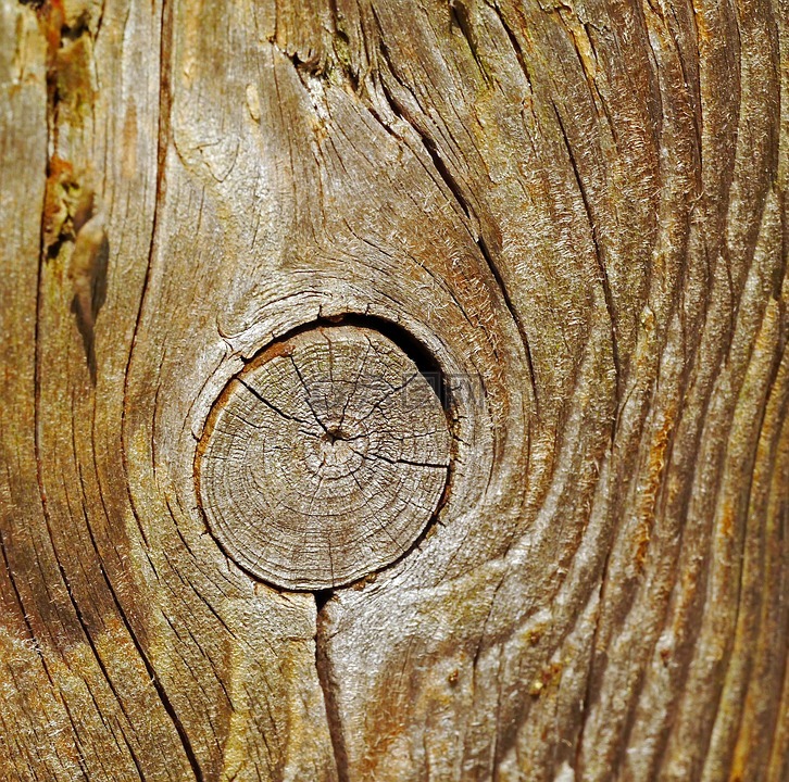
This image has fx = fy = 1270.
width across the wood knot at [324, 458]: 3.1 cm
